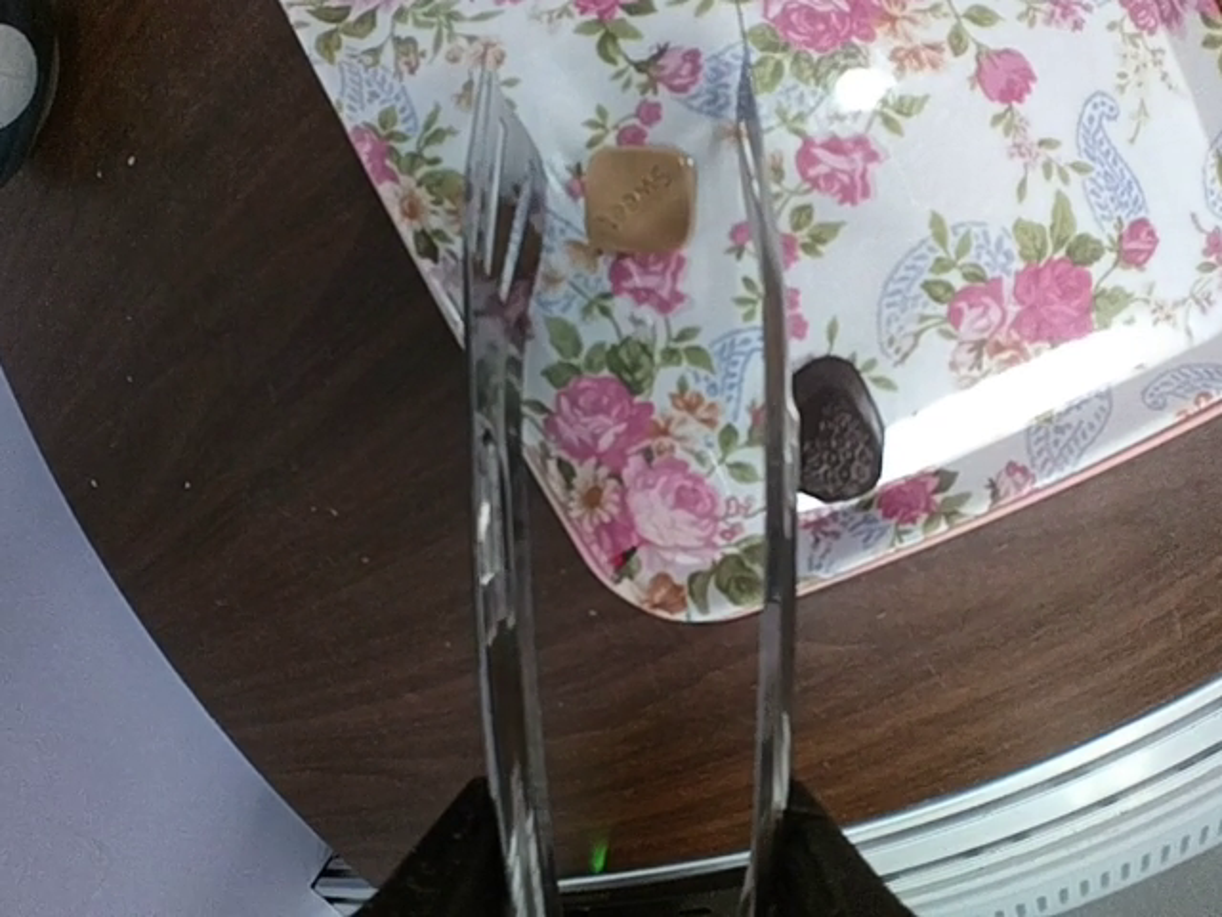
> What's the distance to the chocolate at (837, 411) from the camera position?
5.6 in
> I'd like the distance from the camera to the floral tray.
4.9 in
> What is the true length of the chocolate at (837, 411), not its size in pixels?
1.3 in
